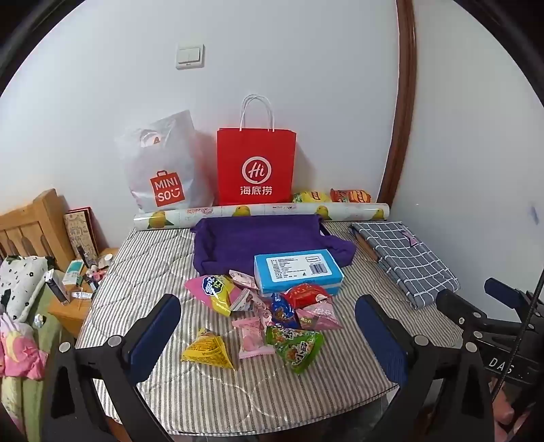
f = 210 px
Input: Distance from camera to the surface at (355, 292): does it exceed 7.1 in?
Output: yes
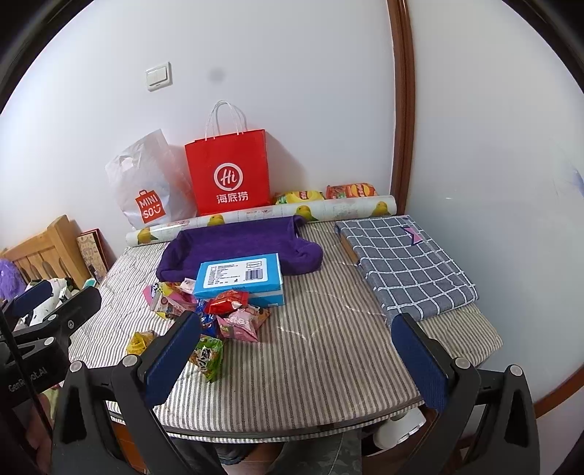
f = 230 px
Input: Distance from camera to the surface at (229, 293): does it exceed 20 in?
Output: no
